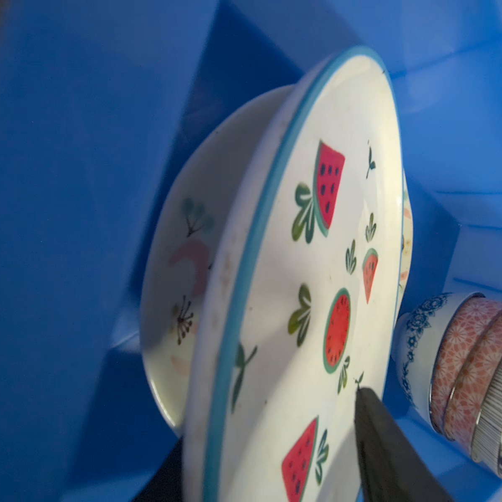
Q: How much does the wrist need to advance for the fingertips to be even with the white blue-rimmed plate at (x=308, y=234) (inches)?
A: 0.9
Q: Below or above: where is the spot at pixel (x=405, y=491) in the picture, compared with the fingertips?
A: below
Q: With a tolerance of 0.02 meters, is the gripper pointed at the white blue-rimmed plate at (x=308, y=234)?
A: no
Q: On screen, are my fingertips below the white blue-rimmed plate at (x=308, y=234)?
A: yes
